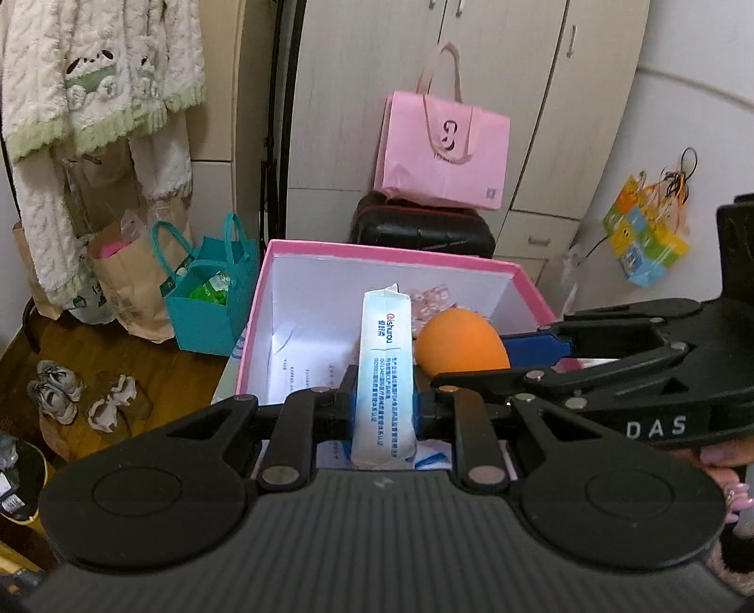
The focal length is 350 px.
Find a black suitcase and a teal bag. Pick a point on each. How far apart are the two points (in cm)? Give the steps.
Black suitcase: pixel (383, 222), depth ≈ 82.8 cm
Teal bag: pixel (202, 326), depth ≈ 78.1 cm
Gap in the image plane ≈ 50.7 cm
Depth gap = 82.8 - 78.1 = 4.7 cm
Total distance = sqrt(gap in the image plane^2 + depth gap^2) = sqrt(50.7^2 + 4.7^2) = 50.9 cm
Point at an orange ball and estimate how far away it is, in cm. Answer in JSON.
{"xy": [456, 341], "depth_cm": 15.1}
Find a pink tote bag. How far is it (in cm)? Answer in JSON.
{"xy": [443, 152], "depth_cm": 80.5}
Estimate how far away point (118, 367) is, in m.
0.897
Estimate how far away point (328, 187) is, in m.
0.943
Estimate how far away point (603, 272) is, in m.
1.058
